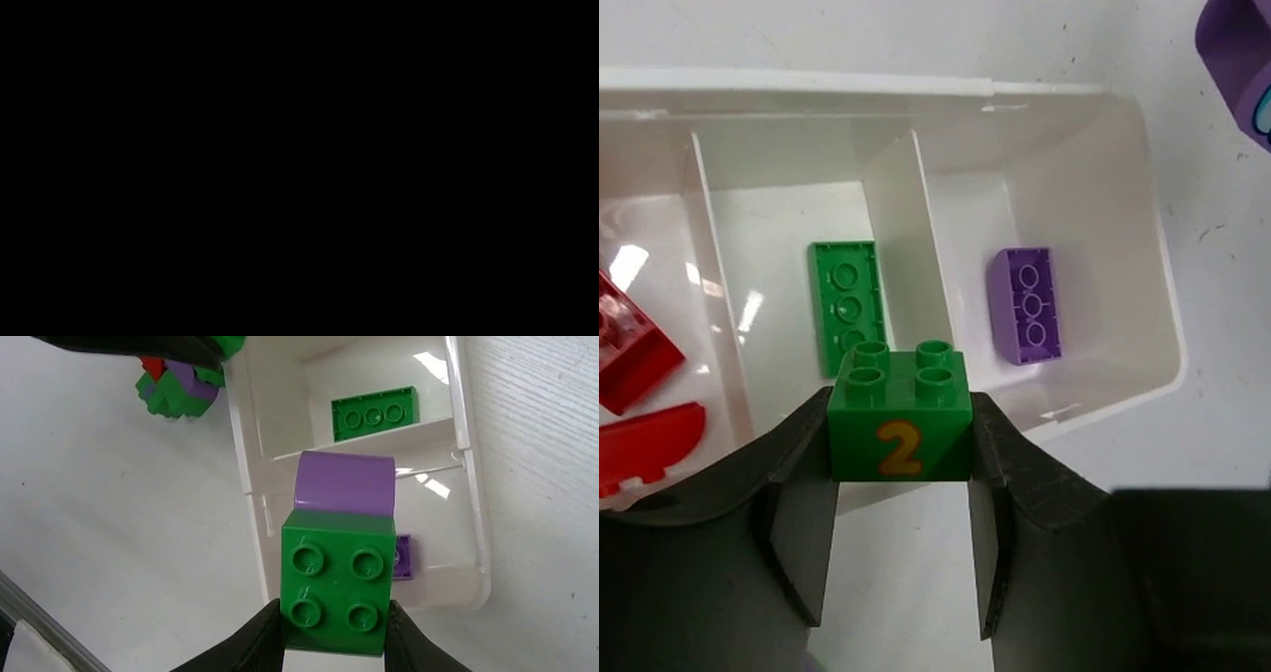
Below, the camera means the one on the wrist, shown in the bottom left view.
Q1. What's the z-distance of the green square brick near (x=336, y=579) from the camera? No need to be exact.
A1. Estimated at 5 in.

